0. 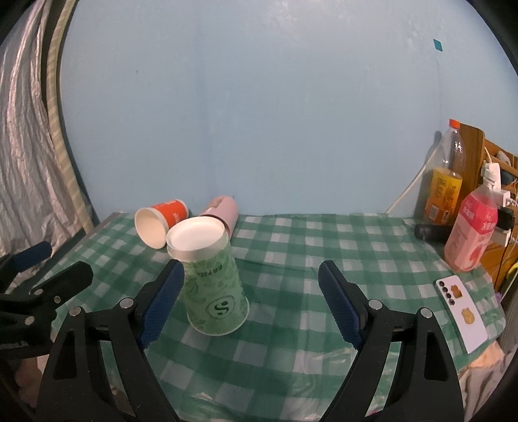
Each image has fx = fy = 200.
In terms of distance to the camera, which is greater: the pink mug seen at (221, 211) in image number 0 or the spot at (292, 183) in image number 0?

spot at (292, 183) in image number 0

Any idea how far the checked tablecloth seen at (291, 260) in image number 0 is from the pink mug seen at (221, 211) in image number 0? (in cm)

15.2

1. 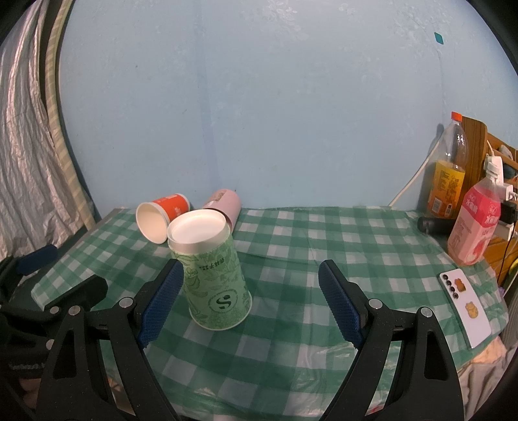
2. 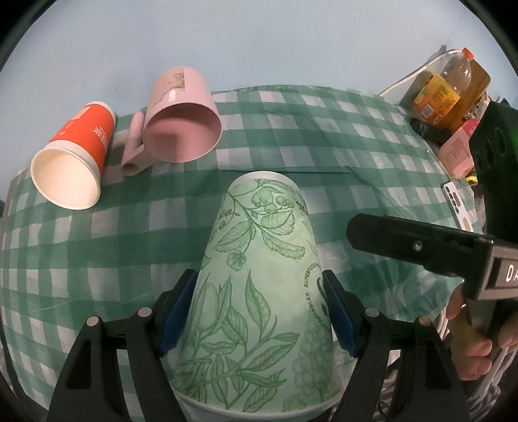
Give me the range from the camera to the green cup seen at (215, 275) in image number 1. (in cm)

17.9

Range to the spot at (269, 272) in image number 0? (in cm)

31.0

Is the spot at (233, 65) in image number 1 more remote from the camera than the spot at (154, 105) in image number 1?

No

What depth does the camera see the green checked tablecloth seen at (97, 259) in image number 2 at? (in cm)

14.0

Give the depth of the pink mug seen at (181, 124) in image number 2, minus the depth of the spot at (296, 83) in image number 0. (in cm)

-13.4

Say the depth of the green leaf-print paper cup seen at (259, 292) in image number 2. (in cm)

7.5

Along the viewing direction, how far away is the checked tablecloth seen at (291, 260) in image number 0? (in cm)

33.4

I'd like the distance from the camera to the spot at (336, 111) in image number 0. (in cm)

33.9

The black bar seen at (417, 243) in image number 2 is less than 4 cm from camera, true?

No

